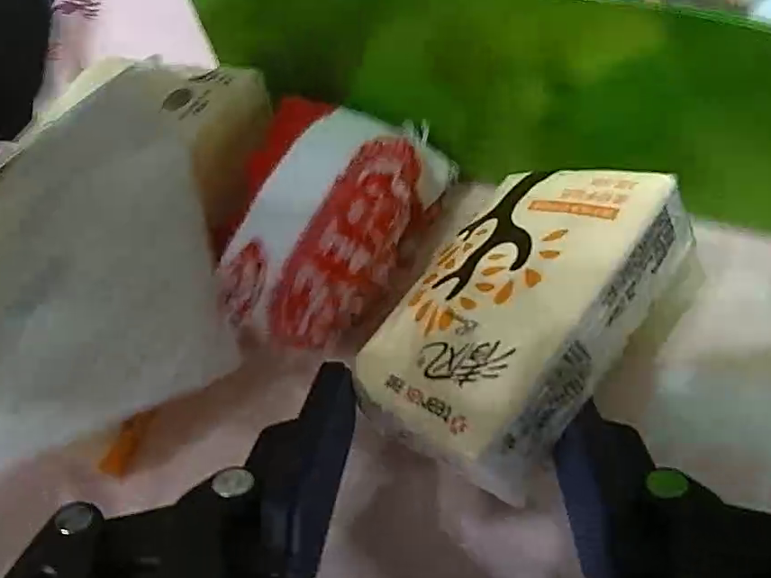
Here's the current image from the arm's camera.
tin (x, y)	tin not found
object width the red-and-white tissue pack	4.1 centimetres
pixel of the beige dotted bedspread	not in view
